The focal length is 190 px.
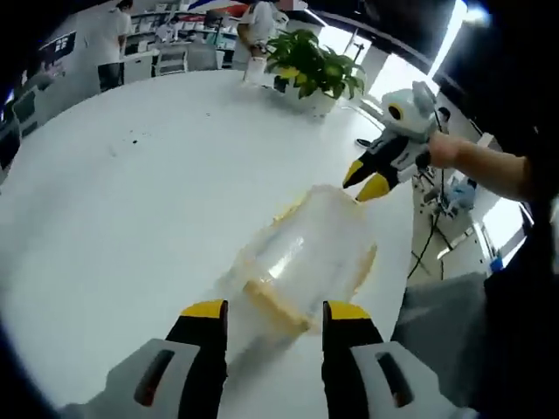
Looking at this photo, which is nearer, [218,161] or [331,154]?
[218,161]

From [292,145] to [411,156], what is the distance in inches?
11.67

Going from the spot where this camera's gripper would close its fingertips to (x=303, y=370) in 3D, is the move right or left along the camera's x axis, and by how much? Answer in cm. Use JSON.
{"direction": "right", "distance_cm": 3.4}

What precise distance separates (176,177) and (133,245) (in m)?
0.13

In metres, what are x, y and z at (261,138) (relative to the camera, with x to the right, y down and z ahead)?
(-0.035, -0.182, 0.406)

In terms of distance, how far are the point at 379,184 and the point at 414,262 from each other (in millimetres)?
2206

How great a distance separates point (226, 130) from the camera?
0.38 m

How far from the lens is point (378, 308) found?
0.792ft

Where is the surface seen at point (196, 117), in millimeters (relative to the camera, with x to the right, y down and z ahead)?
(-200, -248, 386)

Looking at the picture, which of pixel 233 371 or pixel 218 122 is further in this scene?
pixel 218 122

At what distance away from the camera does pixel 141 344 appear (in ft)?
0.39

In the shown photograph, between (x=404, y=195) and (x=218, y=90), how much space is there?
2.551 feet

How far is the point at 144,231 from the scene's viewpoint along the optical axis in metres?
0.19

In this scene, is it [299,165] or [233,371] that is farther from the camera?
[299,165]

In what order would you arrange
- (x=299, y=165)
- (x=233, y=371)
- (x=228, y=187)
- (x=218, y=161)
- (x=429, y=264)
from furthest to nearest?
(x=429, y=264) → (x=299, y=165) → (x=218, y=161) → (x=228, y=187) → (x=233, y=371)

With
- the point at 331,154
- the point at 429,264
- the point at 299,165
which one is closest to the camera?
the point at 299,165

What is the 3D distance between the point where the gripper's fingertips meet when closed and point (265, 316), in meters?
0.09

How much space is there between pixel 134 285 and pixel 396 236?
1.615ft

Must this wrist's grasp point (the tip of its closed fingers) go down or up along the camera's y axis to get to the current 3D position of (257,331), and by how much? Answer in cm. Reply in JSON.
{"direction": "down", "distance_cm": 7.6}

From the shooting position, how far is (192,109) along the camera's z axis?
40.8 cm

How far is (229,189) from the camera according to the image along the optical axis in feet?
0.92

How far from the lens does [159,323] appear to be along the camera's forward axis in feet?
0.46

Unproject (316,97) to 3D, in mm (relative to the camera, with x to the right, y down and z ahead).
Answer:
(141, -417, 543)

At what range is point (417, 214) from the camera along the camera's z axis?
2420 millimetres

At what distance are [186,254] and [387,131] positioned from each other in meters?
0.34

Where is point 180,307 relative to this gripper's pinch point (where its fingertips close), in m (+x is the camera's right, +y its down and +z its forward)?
(-0.100, 0.047, 0.037)

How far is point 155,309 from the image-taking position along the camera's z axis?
0.485ft
